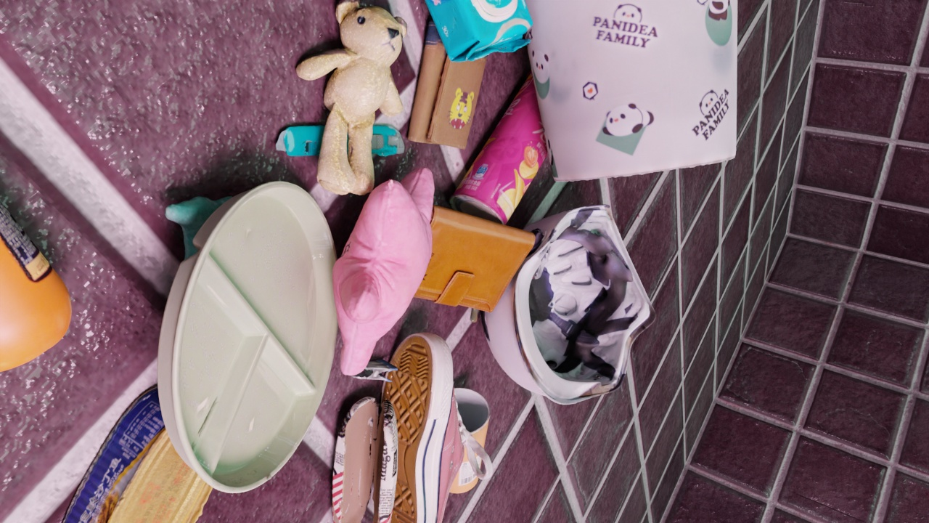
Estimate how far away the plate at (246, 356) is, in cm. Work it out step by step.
Opposite edges: (248, 190), (246, 492)
True size parallel to the image plane ≈ 22.7 cm
Size in pixels = √((248 - 246)² + (492 - 190)²) = 302 px
Focal length ≈ 670 px
Distance from the camera = focal length × true size / size in pixels = 670 × 22.7 / 302 = 50.4 cm
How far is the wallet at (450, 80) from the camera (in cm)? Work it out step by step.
Opposite edges: (433, 22), (411, 141)
True size parallel to the image plane ≈ 12.0 cm
Size in pixels = √((433 - 411)² + (141 - 22)²) = 121 px
Distance from the camera = focal length × true size / size in pixels = 670 × 12.0 / 121 = 66.4 cm
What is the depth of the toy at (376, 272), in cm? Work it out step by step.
Opposite edges: (433, 174), (340, 361)
True size parallel to the image plane ≈ 18.3 cm
Size in pixels = √((433 - 340)² + (361 - 174)²) = 209 px
Distance from the camera = focal length × true size / size in pixels = 670 × 18.3 / 209 = 58.7 cm
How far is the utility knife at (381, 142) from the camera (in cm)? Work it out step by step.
Opposite edges: (276, 141), (403, 141)
True size parallel to the image plane ≈ 11.0 cm
Size in pixels = 403 - 276 = 127 px
Distance from the camera = focal length × true size / size in pixels = 670 × 11.0 / 127 = 58.0 cm
